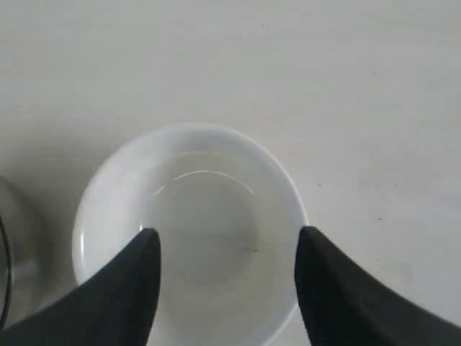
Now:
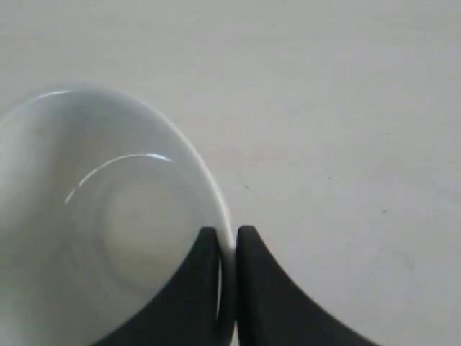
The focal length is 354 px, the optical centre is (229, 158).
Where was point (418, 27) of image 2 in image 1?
[408, 20]
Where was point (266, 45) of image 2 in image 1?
[247, 42]
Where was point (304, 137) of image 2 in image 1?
[291, 140]
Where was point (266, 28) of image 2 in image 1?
[247, 24]
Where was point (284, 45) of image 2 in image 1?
[267, 41]
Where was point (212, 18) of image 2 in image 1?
[189, 14]
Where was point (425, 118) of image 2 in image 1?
[420, 117]
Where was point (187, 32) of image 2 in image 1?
[162, 29]
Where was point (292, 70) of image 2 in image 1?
[277, 68]
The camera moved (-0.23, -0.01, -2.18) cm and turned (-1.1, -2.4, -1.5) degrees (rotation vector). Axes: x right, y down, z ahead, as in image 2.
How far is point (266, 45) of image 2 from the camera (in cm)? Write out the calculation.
Match in image 1: (247, 42)
Lens distortion: small
Corrected for the turn = (247, 42) rotated by (1.1, 2.4, 1.5) degrees = (265, 35)
Parallax in y = 35 - 45 = -10 px
Pixels from centre = 35 - 158 = -123 px
Depth = (focal length * move down - pixels from centre * move ahead) / parallax = (354 * (-0.01) - (-123) * (-2.18)) / (-10) = (-3.54 - 268.14) / (-10) = -271.68 / (-10) = 27.2 cm
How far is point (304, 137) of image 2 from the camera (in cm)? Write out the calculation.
Match in image 1: (291, 140)
Lens distortion: small
Corrected for the turn = (291, 140) rotated by (1.1, 2.4, 1.5) degrees = (307, 135)
Parallax in x = 307 - 304 = 3 px, too small to triangulate
Depth by eye ~ 25.4 cm
